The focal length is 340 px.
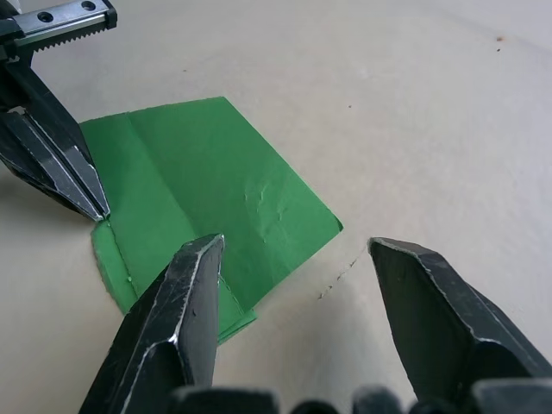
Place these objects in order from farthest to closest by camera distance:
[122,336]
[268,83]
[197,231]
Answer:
[268,83] > [197,231] > [122,336]

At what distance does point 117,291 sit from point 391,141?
13.5 cm

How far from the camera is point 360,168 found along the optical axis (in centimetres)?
15.3

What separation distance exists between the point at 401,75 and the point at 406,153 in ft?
0.183

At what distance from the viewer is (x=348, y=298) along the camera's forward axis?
4.66 inches

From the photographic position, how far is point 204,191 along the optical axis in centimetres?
15.2

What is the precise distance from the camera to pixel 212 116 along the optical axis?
18.2 centimetres

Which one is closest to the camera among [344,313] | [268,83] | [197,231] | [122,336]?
[122,336]

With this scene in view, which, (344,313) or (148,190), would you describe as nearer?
(344,313)

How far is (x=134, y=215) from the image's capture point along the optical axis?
0.484 feet

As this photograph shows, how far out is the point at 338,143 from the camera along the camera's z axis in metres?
0.163

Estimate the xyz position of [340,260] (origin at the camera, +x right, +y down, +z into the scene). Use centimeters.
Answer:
(2.4, 2.1, 12.7)

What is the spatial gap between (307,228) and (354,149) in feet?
0.160

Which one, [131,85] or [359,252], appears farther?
[131,85]

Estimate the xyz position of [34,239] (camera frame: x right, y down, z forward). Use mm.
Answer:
(-107, 16, 149)

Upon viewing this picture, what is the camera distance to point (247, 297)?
122 mm

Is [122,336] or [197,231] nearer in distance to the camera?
[122,336]

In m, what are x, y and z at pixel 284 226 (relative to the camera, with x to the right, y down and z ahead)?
(0.003, 0.009, 0.138)

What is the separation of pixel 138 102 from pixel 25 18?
63 millimetres

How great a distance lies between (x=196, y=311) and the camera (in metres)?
0.070

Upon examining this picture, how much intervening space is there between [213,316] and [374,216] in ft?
0.258

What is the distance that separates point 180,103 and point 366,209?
0.394ft

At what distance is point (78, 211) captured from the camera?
0.141 m
